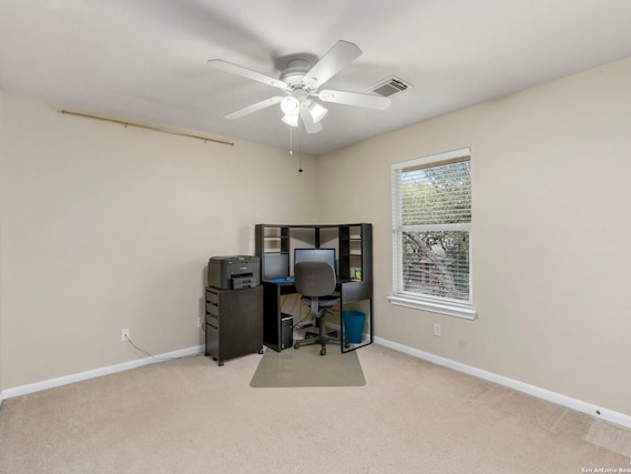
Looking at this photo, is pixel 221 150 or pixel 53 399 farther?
pixel 221 150

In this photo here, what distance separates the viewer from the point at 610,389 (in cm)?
227

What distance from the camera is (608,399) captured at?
2278mm

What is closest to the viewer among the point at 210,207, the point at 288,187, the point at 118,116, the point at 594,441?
the point at 594,441

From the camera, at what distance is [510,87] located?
2624mm

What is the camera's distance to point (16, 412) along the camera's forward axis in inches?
97.7

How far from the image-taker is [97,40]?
201 cm

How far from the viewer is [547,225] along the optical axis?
2.56 meters

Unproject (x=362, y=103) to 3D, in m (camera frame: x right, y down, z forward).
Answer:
(0.32, -0.92, 2.33)

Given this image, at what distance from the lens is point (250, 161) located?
4183mm

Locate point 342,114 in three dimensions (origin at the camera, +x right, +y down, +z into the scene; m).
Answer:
(0.26, -1.17, 3.25)

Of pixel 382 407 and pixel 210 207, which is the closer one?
pixel 382 407

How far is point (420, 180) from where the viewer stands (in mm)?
3583

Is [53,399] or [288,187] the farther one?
[288,187]

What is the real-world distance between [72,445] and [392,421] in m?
2.02

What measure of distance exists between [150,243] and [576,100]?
151 inches

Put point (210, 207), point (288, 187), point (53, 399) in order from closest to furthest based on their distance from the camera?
point (53, 399) → point (210, 207) → point (288, 187)

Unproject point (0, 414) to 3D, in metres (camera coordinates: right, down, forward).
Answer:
(-2.23, 1.26, 2.45)

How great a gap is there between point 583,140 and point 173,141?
3626mm

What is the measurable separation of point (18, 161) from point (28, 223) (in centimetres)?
50

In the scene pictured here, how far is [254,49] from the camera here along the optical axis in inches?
82.9

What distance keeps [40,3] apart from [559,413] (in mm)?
3972

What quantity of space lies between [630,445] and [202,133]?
4.34m
